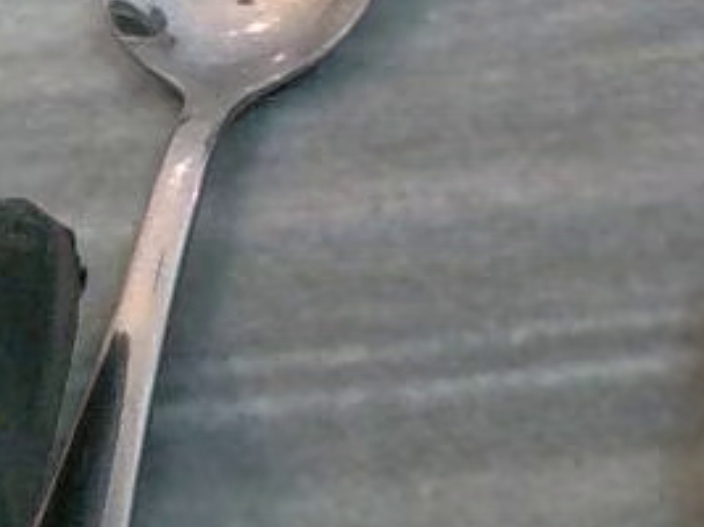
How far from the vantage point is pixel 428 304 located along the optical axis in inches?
4.22

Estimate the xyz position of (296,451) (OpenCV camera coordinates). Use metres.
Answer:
(-0.005, 0.017, 0.098)

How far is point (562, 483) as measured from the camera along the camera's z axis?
0.304ft

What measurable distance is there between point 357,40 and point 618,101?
35 millimetres

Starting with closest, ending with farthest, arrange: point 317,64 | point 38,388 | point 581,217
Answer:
point 38,388 < point 581,217 < point 317,64

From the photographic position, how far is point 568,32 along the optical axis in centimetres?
13.5

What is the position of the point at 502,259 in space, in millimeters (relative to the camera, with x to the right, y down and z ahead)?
(16, -1, 110)

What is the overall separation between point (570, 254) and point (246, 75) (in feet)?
0.154

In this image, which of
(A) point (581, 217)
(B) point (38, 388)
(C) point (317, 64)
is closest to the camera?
(B) point (38, 388)

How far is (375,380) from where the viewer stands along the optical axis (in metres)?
0.102

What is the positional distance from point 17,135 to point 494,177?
0.059 meters

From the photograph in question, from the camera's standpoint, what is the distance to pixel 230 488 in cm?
9.6

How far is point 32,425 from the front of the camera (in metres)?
0.090

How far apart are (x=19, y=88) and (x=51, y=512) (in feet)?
0.206

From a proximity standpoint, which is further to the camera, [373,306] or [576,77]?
[576,77]

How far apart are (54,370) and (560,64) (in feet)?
0.232

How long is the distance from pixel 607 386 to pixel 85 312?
5.3 centimetres

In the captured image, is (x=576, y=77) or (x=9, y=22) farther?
(x=9, y=22)

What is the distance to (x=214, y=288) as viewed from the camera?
112 millimetres

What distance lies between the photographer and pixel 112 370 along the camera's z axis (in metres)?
0.105

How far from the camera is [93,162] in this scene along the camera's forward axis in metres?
0.127

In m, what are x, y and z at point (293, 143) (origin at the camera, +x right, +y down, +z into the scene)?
(-0.007, -0.014, 0.126)
